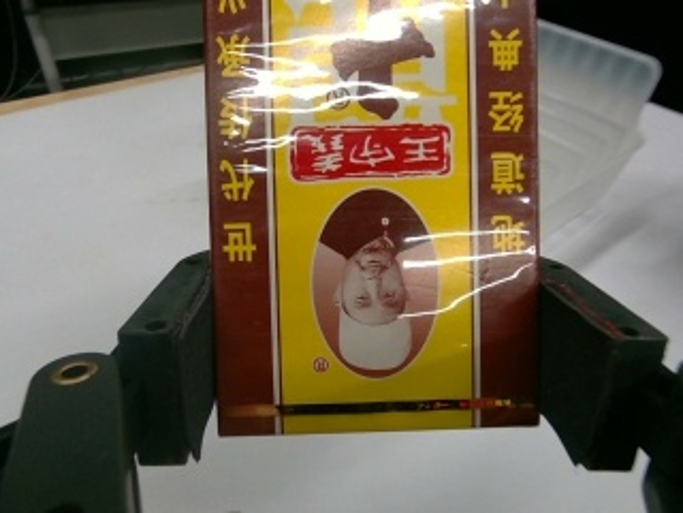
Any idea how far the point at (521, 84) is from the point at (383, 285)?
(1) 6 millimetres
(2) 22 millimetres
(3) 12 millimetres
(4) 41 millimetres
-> 4
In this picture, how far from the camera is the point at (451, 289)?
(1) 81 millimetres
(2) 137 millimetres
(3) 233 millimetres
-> 1
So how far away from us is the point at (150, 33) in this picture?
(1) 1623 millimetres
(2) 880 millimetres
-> 1
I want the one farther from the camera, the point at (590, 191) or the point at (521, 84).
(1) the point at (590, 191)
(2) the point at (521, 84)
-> 1
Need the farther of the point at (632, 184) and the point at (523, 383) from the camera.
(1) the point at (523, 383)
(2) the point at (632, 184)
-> 2
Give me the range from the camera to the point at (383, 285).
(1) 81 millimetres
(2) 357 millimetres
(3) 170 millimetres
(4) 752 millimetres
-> 1
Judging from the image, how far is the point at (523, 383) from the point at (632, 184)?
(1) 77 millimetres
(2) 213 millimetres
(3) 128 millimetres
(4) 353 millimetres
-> 4
